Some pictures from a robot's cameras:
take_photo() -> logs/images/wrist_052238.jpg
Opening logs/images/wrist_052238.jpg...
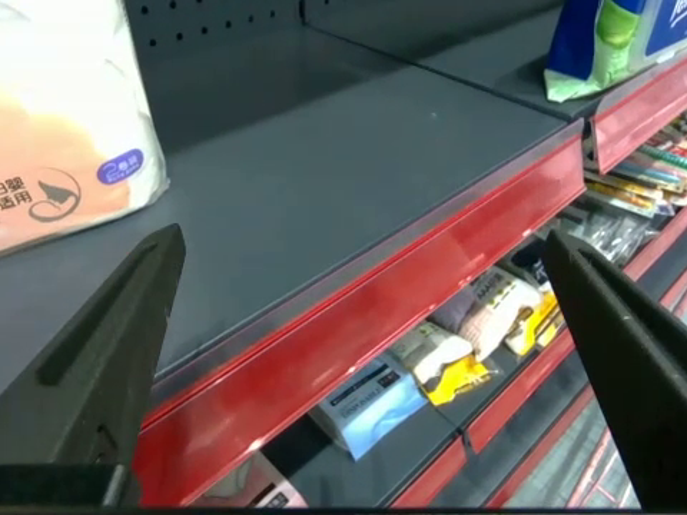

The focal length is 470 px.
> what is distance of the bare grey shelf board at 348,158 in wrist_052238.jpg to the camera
Roughly 0.281 m.
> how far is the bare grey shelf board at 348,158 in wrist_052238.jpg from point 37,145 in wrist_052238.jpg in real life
Roughly 0.159 m.
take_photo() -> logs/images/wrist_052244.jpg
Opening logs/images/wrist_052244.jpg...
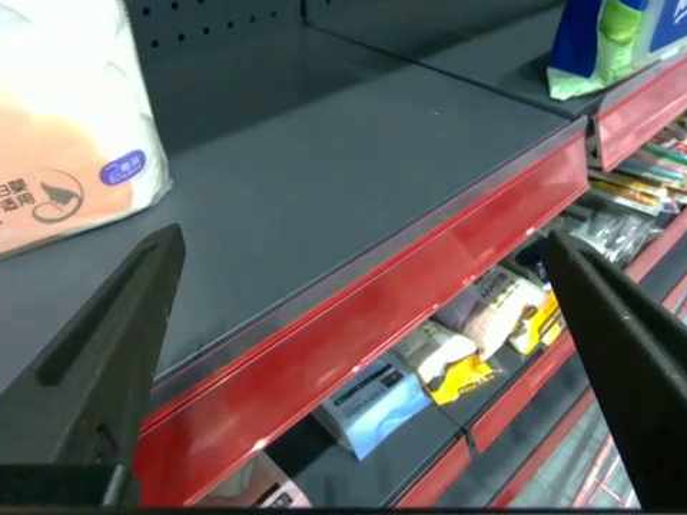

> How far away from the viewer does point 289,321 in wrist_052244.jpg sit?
Roughly 0.193 m.
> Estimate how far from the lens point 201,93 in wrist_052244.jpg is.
Roughly 0.357 m.
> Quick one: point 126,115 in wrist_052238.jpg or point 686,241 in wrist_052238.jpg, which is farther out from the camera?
Point 686,241 in wrist_052238.jpg.
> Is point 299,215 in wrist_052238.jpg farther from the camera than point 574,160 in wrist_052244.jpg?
No.
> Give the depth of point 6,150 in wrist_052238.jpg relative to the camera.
Roughly 0.191 m.
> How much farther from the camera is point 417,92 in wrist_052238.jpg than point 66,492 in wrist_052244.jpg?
0.295 m.
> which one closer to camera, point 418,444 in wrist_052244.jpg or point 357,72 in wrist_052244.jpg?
Point 357,72 in wrist_052244.jpg.
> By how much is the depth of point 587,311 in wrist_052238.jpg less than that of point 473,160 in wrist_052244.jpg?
0.168 m.
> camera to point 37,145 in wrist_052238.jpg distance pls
Roughly 0.197 m.
